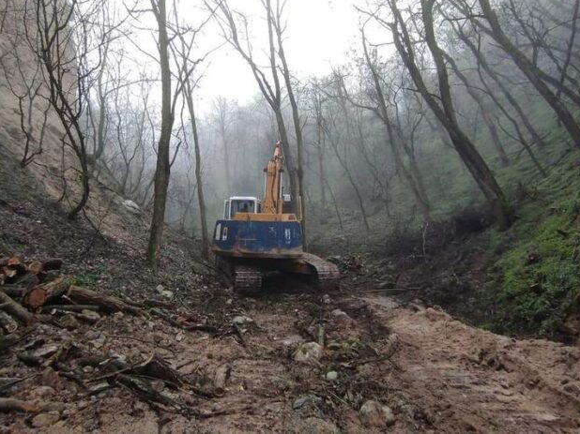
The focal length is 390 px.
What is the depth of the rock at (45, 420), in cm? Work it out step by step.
Opposite edges: (30, 421), (60, 418)
Actual size: about 21.8 cm
Size in the image = sqrt((60 - 30)^2 + (421 - 418)^2) = 30 px
Depth = focal length * actual size / size in the image = 390 * 21.8 / 30 = 283.4 cm
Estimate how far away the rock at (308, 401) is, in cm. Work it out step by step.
Opposite edges: (291, 404), (321, 399)
Actual size: about 28.6 cm
Size in the image = sqrt((321 - 291)^2 + (404 - 399)^2) = 30 px
Depth = focal length * actual size / size in the image = 390 * 28.6 / 30 = 371.8 cm
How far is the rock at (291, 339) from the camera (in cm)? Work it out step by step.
Opposite edges: (280, 342), (303, 339)
Actual size: about 35.2 cm
Size in the image = sqrt((303 - 280)^2 + (342 - 339)^2) = 23 px
Depth = focal length * actual size / size in the image = 390 * 35.2 / 23 = 596.9 cm
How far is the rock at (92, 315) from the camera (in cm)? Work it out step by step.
Opposite edges: (81, 313), (100, 318)
Actual size: about 25.8 cm
Size in the image = sqrt((100 - 81)^2 + (318 - 313)^2) = 20 px
Depth = focal length * actual size / size in the image = 390 * 25.8 / 20 = 503.1 cm
